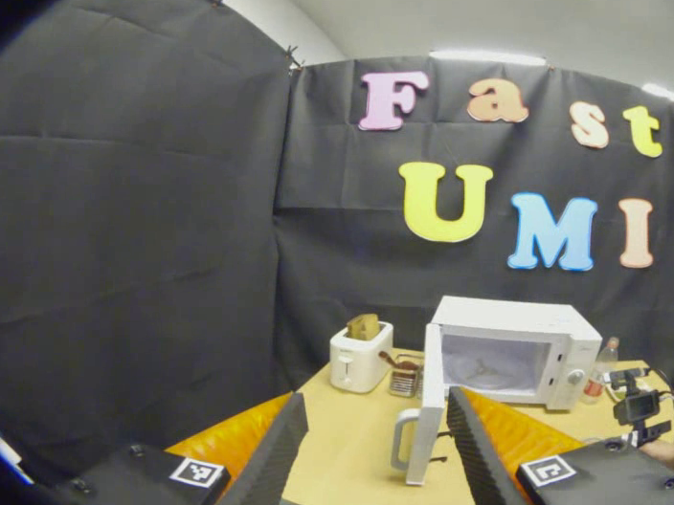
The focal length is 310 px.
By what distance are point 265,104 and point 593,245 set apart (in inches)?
57.77

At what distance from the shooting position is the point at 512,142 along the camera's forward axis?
3.262 ft

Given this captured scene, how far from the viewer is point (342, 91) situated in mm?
1182

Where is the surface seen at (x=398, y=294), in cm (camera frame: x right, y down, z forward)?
(23.0, 17.8, 112.0)

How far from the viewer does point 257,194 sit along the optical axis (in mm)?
1098

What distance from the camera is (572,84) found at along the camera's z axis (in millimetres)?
850

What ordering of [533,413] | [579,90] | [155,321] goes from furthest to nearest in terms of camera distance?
1. [579,90]
2. [155,321]
3. [533,413]

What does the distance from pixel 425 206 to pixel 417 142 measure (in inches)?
11.53

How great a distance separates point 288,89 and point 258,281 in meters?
0.96

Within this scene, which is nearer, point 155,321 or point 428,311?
point 155,321

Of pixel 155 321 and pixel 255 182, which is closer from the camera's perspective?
pixel 155 321

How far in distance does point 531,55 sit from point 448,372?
11.221ft

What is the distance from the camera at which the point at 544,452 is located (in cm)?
6.5

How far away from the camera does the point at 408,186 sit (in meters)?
1.10

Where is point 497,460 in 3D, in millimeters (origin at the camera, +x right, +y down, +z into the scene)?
(51, 80, 69)

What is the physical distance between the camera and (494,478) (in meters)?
0.06

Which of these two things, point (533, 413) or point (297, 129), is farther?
point (297, 129)

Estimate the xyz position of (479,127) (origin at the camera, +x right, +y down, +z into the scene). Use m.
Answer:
(0.543, -0.570, 1.020)

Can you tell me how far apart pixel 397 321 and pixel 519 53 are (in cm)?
320.6

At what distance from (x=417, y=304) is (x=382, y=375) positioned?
0.38m

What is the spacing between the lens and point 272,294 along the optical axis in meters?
1.17

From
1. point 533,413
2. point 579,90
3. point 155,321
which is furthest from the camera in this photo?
point 579,90

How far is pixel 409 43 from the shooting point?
234.3 centimetres
